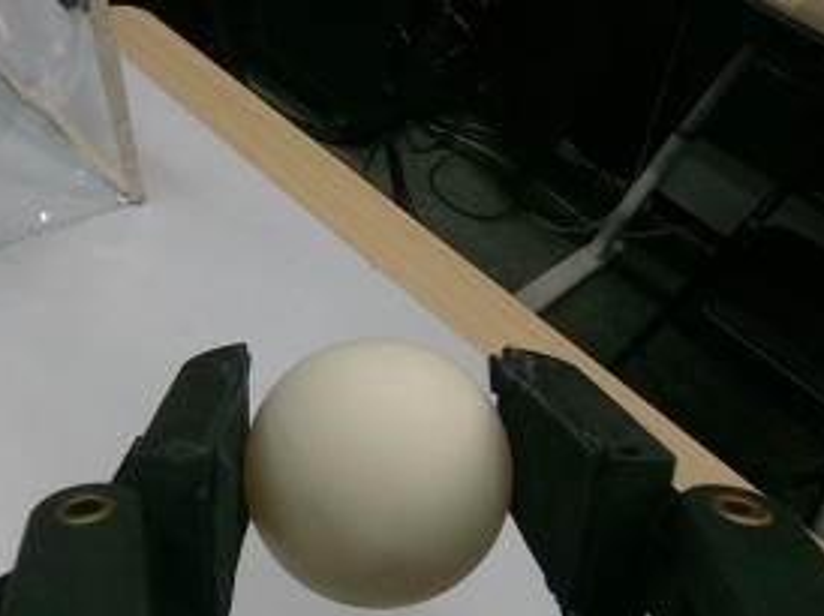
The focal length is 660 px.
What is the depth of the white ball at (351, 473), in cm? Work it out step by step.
Real size ~ 3.5 cm
Edges: (248, 473), (509, 473)
Size in pixels = 509 - 248 = 261 px
Distance from the camera = focal length * real size / size in pixels = 660 * 3.5 / 261 = 8.9 cm
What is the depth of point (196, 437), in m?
0.075
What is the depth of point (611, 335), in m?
1.468
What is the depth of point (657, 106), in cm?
155.0
